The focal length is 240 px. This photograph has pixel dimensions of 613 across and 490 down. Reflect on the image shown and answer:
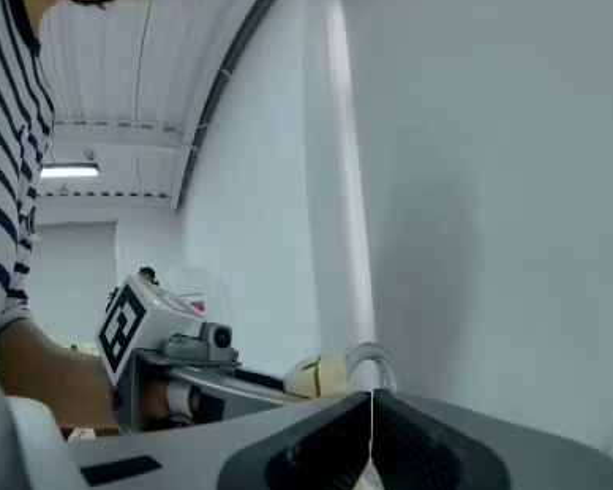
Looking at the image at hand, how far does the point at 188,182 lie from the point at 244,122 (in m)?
2.477

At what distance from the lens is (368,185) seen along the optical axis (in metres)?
0.631

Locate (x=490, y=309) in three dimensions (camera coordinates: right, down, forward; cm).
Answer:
(33.2, 11.4, 34.0)

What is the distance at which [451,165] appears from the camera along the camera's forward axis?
42.9 centimetres

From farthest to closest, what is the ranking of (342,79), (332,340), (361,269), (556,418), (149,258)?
(149,258), (342,79), (361,269), (332,340), (556,418)

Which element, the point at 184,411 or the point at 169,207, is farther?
the point at 169,207

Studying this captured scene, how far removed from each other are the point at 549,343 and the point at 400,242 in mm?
377

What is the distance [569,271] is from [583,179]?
156mm

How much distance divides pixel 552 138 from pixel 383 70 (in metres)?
0.519

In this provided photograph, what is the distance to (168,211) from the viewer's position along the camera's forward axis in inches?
154.59

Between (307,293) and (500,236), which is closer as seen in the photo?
(500,236)

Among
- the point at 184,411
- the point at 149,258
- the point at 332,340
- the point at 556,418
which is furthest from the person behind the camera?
the point at 149,258

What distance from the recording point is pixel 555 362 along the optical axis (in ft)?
0.741

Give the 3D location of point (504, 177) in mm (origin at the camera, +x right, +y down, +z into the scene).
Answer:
(349, -135, 333)

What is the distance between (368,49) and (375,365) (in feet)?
3.230

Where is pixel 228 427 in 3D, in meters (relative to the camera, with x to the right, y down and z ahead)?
(-0.031, 0.061, 0.071)

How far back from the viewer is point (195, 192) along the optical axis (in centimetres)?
257.1

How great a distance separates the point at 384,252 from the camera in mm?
569

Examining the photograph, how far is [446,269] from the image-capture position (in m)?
0.426

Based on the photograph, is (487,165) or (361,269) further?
(361,269)

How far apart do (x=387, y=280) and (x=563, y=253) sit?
384 millimetres

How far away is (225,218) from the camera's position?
1.313m

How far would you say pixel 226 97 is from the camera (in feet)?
5.379
